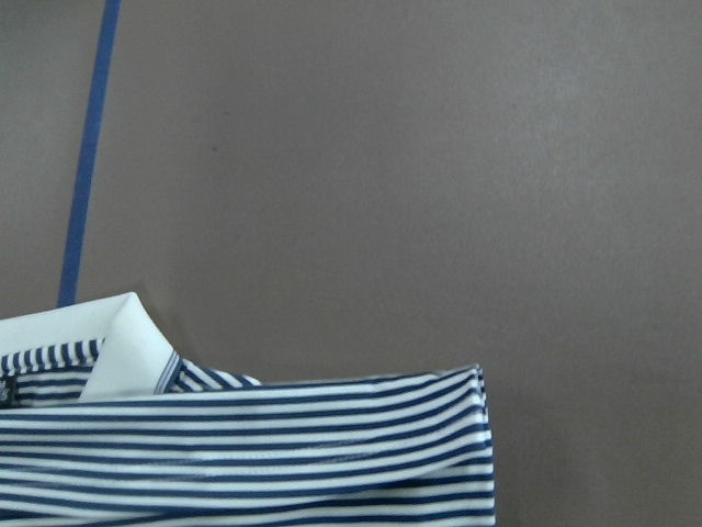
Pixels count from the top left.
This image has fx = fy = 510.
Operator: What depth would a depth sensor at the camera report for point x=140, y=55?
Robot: 28.3cm
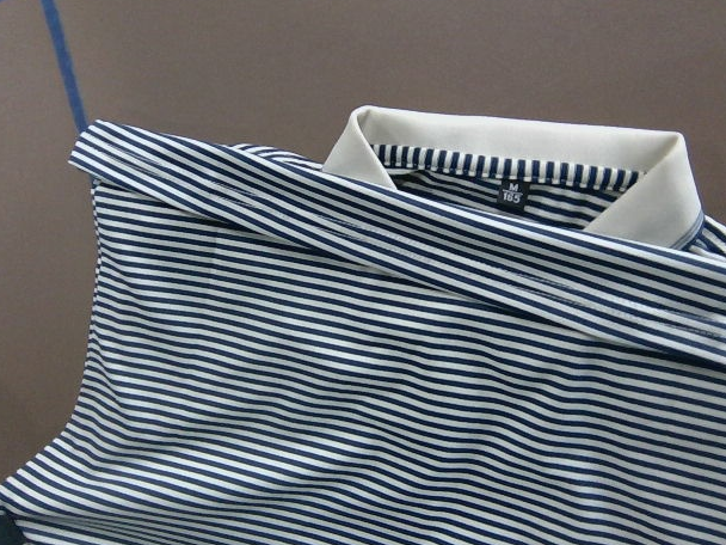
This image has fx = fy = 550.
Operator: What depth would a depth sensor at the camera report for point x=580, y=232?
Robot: 26.8cm
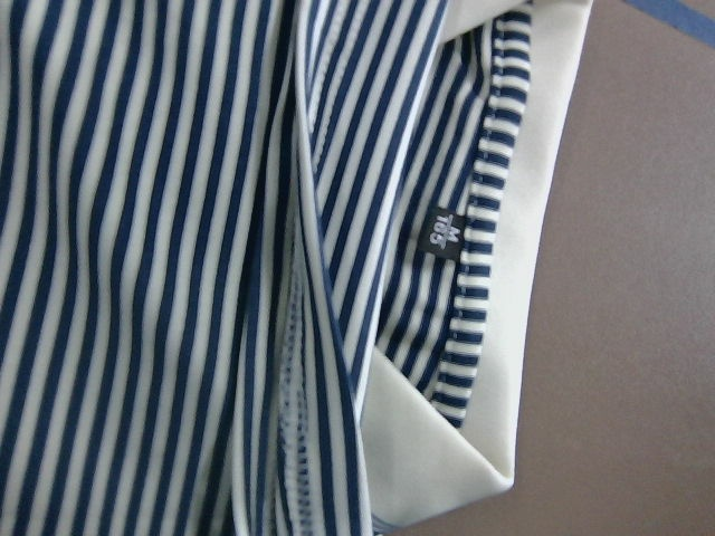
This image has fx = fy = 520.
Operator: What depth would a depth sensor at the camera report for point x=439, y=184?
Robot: 15.3cm
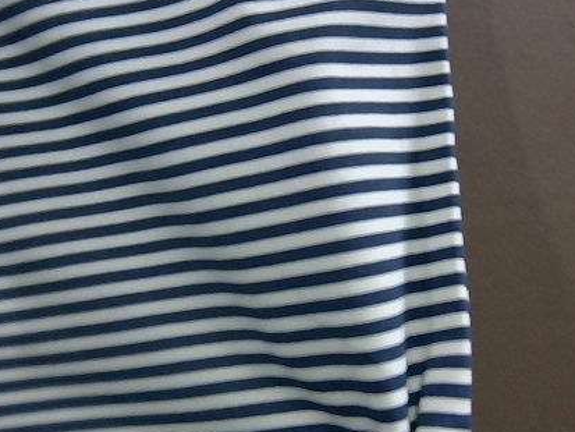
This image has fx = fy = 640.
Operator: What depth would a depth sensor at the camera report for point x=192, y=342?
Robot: 17.6cm
